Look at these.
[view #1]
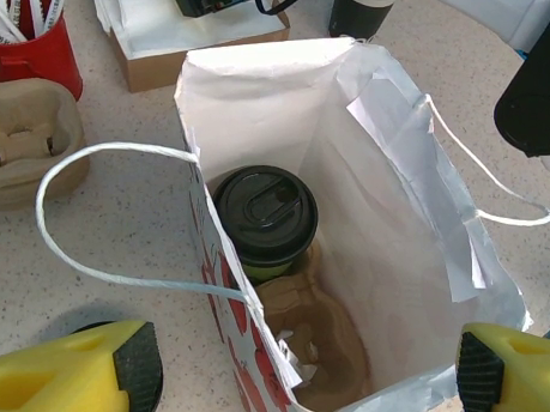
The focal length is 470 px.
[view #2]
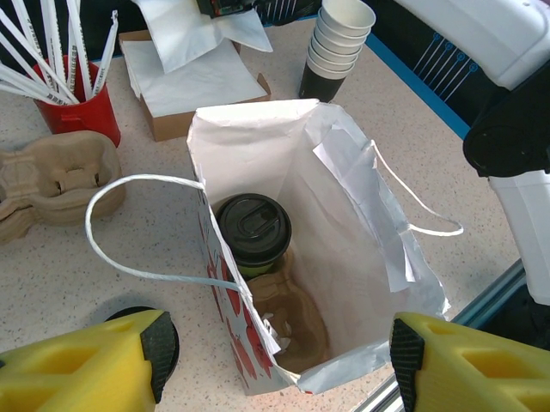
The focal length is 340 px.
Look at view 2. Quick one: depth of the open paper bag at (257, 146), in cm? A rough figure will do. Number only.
33

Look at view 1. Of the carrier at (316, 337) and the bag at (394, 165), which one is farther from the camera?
carrier

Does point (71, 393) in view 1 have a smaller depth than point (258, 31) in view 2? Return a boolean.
true

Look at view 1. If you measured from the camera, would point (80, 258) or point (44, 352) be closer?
point (44, 352)

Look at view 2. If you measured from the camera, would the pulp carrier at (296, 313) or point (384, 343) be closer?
point (384, 343)

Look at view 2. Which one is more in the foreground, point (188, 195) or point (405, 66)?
point (188, 195)

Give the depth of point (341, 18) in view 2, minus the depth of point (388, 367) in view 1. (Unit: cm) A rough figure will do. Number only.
13

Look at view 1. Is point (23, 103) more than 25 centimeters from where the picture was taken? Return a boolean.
true

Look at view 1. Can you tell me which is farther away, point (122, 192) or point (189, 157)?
point (122, 192)

